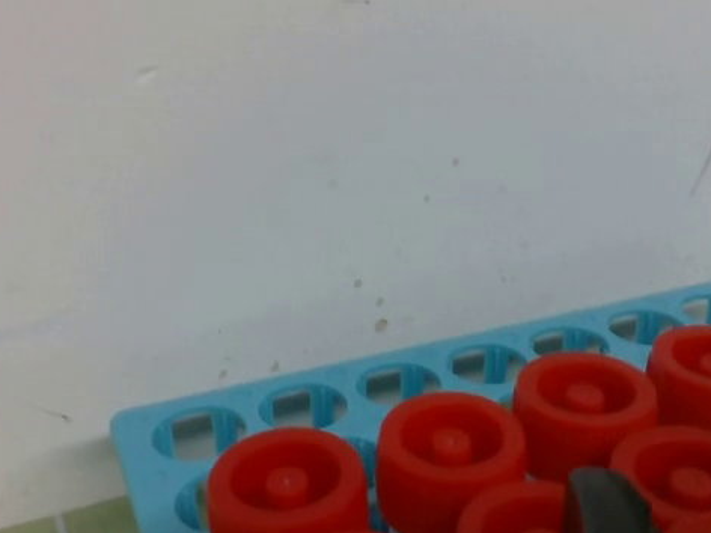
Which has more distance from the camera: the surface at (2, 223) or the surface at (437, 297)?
surface at (437, 297)
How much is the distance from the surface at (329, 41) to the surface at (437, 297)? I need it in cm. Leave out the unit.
10.7
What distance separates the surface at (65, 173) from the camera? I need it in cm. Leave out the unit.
29.0
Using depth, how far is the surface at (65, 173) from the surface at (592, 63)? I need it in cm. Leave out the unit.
18.5
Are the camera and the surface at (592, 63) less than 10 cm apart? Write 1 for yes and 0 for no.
0
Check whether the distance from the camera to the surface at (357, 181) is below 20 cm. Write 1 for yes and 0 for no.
0
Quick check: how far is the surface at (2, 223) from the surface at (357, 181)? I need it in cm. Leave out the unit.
11.5
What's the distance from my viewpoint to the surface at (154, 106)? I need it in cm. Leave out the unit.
28.9
